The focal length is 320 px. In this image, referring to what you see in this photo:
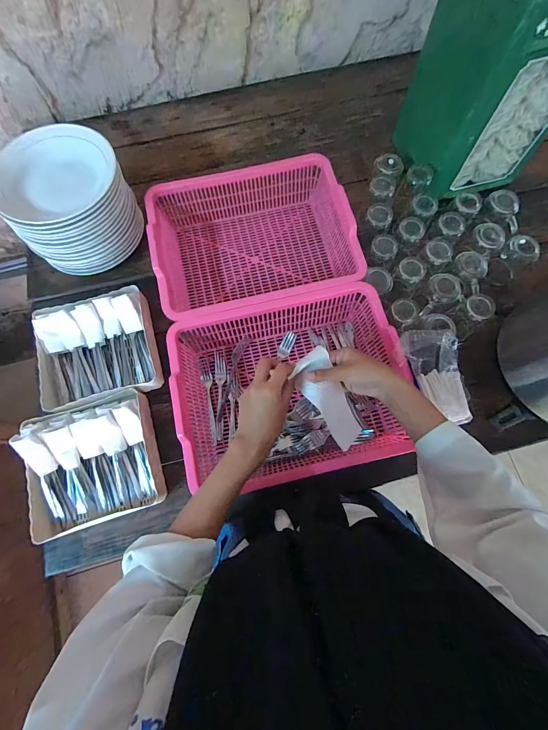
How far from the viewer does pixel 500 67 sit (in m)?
0.500

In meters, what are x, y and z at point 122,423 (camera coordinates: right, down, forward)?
(-0.272, 0.106, 0.571)

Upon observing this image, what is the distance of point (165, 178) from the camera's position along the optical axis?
804 millimetres

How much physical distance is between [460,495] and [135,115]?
1.178 m

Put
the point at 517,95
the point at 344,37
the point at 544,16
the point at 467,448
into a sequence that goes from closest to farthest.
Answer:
the point at 467,448 < the point at 544,16 < the point at 517,95 < the point at 344,37

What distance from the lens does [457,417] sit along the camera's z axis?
483 mm

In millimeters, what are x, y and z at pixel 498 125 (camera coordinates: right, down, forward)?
(426, -455, 604)

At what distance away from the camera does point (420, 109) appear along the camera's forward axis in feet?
2.181

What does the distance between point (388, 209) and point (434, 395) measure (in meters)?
0.388

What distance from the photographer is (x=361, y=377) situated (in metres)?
0.436

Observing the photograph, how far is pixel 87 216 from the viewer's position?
0.606 metres

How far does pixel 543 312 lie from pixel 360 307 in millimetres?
279

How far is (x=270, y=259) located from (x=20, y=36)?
74.8cm

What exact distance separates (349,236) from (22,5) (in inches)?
33.08

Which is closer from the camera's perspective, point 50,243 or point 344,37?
point 50,243

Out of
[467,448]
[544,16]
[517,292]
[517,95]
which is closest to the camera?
[467,448]

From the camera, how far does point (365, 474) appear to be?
27.01 inches

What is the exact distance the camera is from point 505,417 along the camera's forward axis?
58.6cm

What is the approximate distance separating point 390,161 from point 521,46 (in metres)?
0.262

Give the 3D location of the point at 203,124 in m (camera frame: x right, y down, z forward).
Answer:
(-0.189, -0.647, 0.855)

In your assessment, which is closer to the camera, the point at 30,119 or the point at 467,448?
the point at 467,448

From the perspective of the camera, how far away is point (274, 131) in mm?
840

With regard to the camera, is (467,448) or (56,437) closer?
(467,448)
